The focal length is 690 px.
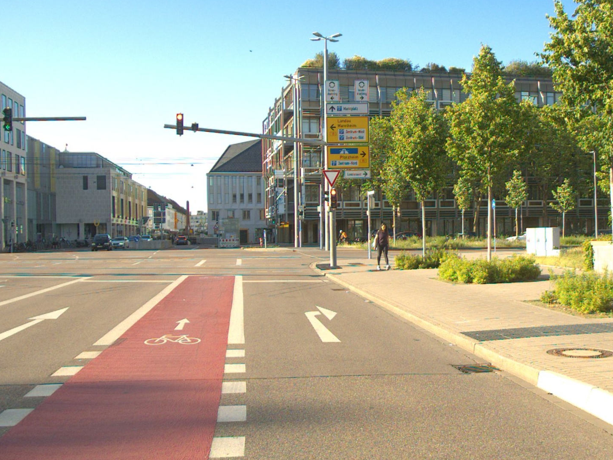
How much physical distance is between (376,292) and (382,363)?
29.4 feet

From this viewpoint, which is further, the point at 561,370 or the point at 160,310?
the point at 160,310

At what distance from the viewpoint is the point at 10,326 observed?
475 inches

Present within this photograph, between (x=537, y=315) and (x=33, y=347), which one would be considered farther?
(x=537, y=315)

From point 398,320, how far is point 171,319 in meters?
4.10

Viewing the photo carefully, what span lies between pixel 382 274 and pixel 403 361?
594 inches

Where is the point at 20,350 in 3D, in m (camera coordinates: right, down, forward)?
(-3.84, 1.54, 9.59)

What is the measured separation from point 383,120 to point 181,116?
5062cm

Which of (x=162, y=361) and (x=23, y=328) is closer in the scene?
(x=162, y=361)

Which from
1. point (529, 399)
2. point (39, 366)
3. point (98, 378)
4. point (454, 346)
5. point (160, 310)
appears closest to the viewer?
point (529, 399)

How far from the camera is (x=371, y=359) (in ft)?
28.4

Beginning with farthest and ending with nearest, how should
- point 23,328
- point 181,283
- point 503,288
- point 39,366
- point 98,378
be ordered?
point 181,283, point 503,288, point 23,328, point 39,366, point 98,378

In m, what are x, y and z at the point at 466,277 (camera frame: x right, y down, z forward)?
(4.35, 1.22, 18.59)

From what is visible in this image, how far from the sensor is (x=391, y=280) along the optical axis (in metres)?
20.4

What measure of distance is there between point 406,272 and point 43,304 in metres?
12.1

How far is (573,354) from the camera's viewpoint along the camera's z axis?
7.83m

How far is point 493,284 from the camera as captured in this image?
17.5m

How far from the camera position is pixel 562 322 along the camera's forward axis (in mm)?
10526

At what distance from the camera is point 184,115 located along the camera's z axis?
93.3 feet

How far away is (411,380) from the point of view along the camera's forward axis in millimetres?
7298

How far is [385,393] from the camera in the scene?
22.1 ft

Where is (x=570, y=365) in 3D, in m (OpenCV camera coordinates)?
(2.77, 1.35, 7.08)

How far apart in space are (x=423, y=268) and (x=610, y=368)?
1858cm
